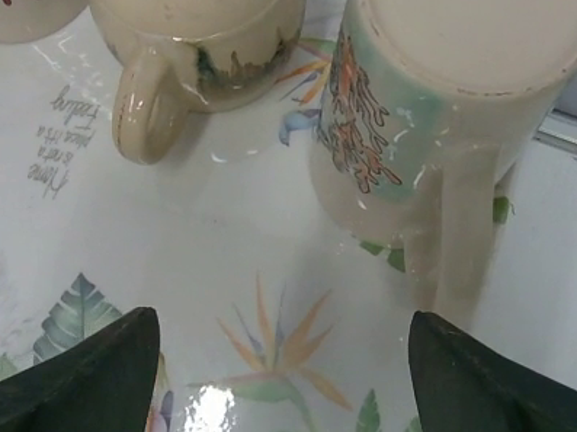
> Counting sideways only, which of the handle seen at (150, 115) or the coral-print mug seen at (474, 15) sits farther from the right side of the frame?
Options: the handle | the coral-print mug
the handle
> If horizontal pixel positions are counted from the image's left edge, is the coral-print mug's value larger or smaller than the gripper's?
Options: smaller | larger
larger
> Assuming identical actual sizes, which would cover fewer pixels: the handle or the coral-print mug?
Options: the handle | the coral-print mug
the handle
